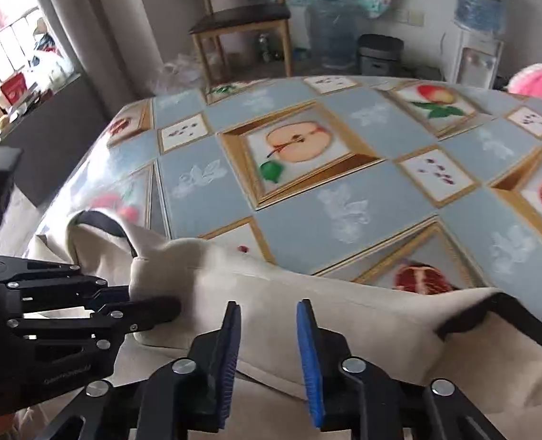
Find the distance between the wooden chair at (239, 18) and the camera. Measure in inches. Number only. 37.7
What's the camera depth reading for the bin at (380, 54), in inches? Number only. 45.0
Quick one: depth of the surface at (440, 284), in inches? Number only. 7.0
